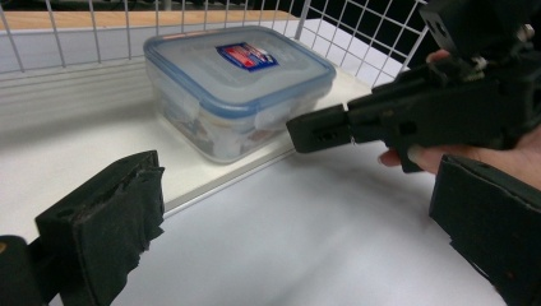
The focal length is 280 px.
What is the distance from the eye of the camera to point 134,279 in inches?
5.36

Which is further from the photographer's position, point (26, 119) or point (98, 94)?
point (98, 94)

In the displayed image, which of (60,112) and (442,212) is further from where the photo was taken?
(60,112)

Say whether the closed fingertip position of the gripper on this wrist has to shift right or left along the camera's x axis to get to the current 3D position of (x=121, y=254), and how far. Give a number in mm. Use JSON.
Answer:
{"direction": "left", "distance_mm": 46}

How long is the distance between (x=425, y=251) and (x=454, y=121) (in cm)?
10.2

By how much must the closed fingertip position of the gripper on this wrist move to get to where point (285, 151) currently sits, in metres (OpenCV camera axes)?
(0.002, -0.009, 0.112)

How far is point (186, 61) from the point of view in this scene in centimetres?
17.4

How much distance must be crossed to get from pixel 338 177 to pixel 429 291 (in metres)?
0.097

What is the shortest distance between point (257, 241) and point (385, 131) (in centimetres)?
9.9

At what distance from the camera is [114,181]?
0.067 metres

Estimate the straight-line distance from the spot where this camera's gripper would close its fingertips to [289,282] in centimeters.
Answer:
7.7

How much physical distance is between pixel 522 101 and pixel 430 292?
0.398 feet

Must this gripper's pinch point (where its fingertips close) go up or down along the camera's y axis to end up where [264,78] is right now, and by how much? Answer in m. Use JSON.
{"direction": "up", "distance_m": 0.057}

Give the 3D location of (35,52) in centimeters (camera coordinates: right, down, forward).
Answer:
(-20.3, -8.7, 23.7)

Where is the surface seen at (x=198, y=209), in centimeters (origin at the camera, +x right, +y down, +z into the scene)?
(-4.5, 3.6, 17.4)

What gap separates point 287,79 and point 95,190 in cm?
14.8

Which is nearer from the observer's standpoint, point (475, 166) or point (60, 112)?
point (475, 166)

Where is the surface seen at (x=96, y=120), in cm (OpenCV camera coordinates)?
(-11.8, -2.2, 18.7)

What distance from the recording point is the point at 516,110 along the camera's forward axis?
0.128 metres

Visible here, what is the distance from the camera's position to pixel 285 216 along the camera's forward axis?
0.187 metres

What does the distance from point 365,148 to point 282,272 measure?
0.156 meters

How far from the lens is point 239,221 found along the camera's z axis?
0.175m

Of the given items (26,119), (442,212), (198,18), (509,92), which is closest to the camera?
(442,212)

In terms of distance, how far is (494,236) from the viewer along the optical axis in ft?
0.228

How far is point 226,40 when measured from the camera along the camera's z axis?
0.208 metres

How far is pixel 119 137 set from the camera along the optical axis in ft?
0.595

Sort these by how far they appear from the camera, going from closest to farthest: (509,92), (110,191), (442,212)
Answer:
(110,191) → (442,212) → (509,92)
